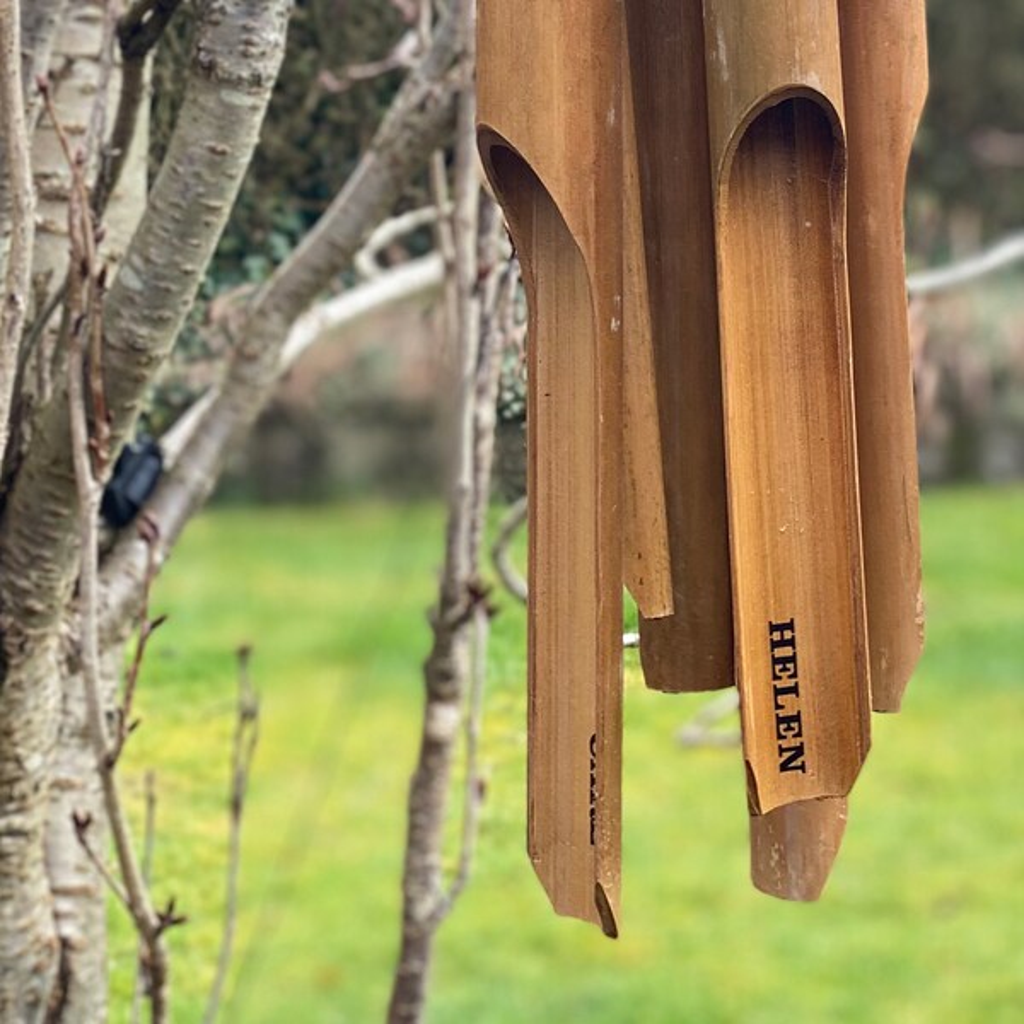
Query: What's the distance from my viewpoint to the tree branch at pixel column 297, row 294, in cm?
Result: 177.1
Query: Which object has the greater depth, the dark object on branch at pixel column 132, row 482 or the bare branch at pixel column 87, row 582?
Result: dark object on branch
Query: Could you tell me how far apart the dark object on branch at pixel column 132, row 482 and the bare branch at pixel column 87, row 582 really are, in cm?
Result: 23.1
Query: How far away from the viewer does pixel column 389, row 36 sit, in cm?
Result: 224.1
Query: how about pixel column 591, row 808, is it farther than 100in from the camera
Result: no
